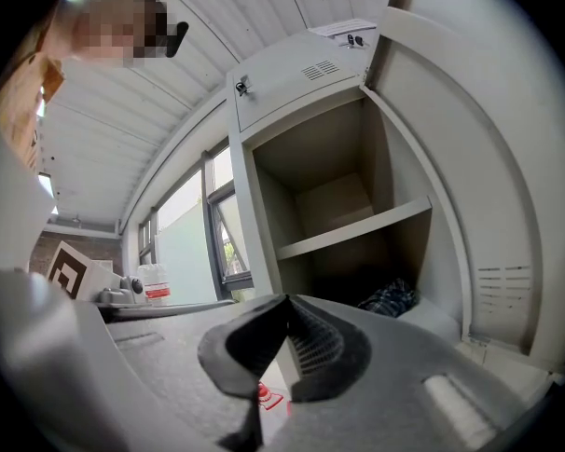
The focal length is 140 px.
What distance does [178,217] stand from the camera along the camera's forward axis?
1727mm

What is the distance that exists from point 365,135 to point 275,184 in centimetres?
29.3

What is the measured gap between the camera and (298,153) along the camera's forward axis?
355mm

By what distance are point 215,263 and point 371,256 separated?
1.176 metres

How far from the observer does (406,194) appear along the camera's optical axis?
22.5cm

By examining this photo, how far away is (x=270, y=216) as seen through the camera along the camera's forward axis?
0.324 meters

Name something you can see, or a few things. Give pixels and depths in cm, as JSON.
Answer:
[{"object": "locker shelf", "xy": [357, 227], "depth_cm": 20.1}]

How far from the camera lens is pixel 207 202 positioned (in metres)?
1.320

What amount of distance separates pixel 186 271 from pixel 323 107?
1.968m

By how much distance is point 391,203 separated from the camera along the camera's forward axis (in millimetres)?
314

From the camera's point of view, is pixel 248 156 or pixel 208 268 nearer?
pixel 248 156

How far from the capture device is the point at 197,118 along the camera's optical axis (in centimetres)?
117.8

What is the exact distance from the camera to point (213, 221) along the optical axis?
1.302 meters

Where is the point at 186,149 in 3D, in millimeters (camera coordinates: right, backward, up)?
(-1155, -1399, 924)

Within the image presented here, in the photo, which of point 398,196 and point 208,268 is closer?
point 398,196

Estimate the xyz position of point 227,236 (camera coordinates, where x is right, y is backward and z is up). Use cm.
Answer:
(-53.9, -131.8, -9.9)

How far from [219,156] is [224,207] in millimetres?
710

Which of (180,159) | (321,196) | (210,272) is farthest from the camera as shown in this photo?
(180,159)
